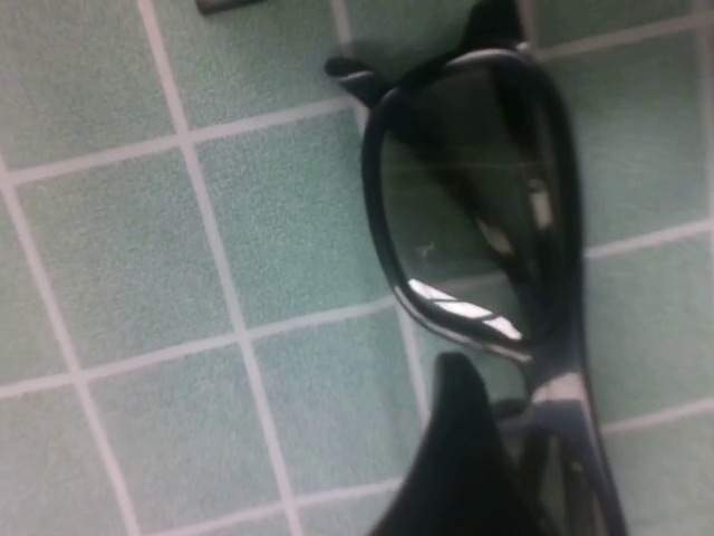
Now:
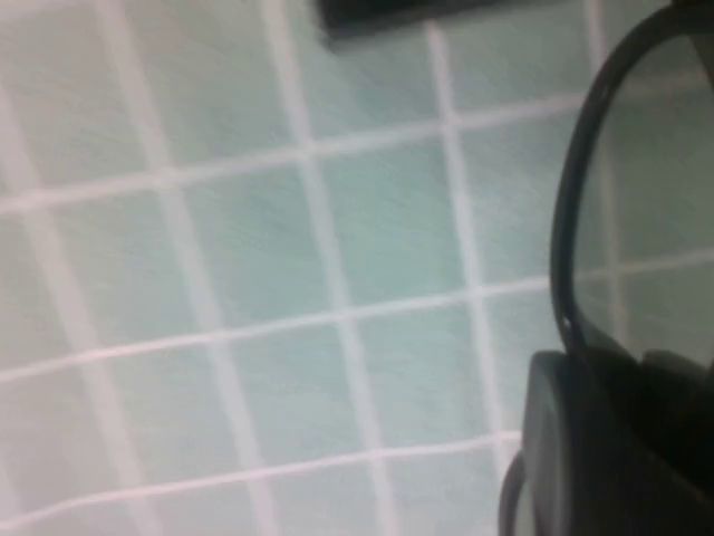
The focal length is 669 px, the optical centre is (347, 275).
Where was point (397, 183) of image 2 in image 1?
[298, 173]
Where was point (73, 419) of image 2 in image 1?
out of view
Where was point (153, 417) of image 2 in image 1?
[9, 477]
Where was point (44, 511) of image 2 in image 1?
out of view
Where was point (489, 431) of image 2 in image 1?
hidden
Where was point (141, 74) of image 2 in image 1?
out of view
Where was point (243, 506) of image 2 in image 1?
out of view
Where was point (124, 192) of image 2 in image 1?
out of view
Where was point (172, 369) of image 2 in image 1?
[28, 416]
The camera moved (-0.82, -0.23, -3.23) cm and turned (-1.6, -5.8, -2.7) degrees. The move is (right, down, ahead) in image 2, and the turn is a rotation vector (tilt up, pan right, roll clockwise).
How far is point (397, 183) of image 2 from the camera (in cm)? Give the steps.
Same point in image 1: (298, 173)
Lens distortion: small
Corrected for the turn = (298, 173) rotated by (1.6, 5.8, 2.7) degrees = (371, 153)
Shift in y = 153 - 183 = -30 px
Pixels from centre = 153 - 275 = -122 px
Depth = (focal length * move down - pixels from centre * move ahead) / shift = (669 * (-0.23) - (-122) * (-3.23)) / (-30) = (-153.87 - 394.06) / (-30) = -547.93 / (-30) = 18.3 cm
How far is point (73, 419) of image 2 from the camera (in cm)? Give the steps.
Same point in image 1: out of view, so can't triangulate
Depth: about 20.8 cm
